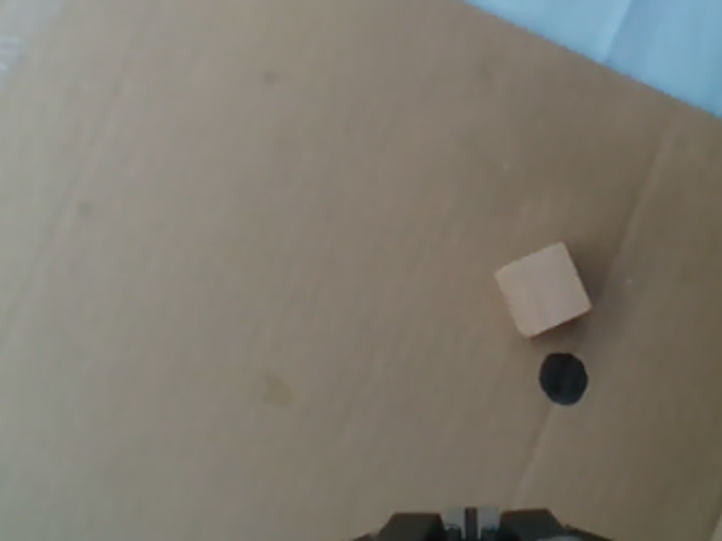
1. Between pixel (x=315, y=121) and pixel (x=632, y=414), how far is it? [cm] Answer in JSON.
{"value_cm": 18.2}
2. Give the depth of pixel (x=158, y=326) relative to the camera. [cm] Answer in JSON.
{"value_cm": 41.4}
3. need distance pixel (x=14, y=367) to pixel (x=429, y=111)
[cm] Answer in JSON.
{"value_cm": 19.8}
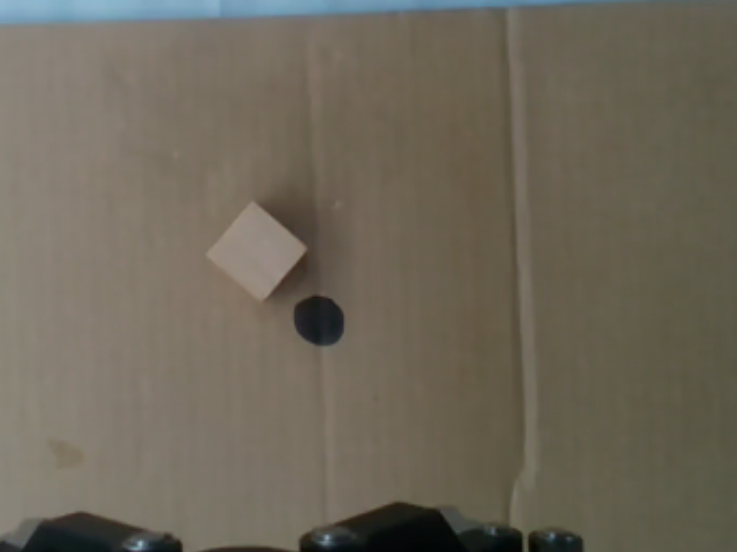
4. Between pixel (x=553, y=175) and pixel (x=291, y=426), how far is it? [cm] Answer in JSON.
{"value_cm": 15.4}
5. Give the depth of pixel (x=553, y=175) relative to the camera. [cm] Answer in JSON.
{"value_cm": 42.2}
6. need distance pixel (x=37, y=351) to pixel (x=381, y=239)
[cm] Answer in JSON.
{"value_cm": 15.2}
